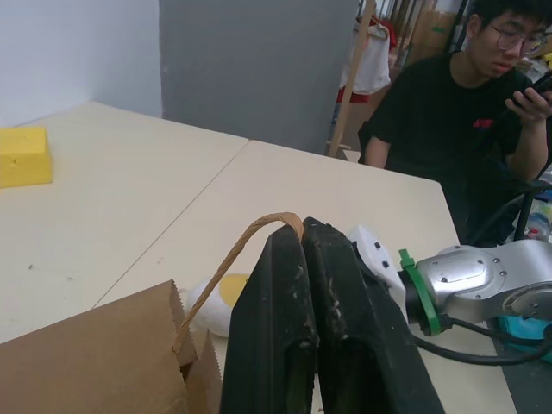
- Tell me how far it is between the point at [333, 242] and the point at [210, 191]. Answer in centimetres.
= 44.1
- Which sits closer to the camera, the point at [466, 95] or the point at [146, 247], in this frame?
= point at [146, 247]
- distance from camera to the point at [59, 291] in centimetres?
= 32.2
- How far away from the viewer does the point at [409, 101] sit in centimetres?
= 91.5
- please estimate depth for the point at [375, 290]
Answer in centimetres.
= 6.7
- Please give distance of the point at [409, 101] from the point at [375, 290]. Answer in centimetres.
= 96.4
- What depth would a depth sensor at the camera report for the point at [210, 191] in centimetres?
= 50.4
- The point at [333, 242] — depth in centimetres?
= 7.8
